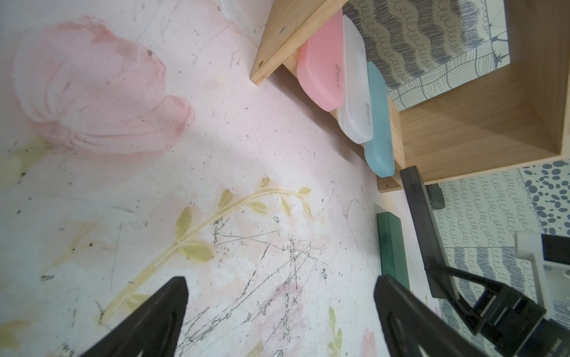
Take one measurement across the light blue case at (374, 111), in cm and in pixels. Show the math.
True size ≈ 21.3 cm
Endpoints: (370, 61), (381, 177)
Size in the image = √((381 - 370)² + (177 - 61)²) = 117 px
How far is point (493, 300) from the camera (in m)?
0.238
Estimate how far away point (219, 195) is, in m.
0.204
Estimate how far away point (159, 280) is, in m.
0.155
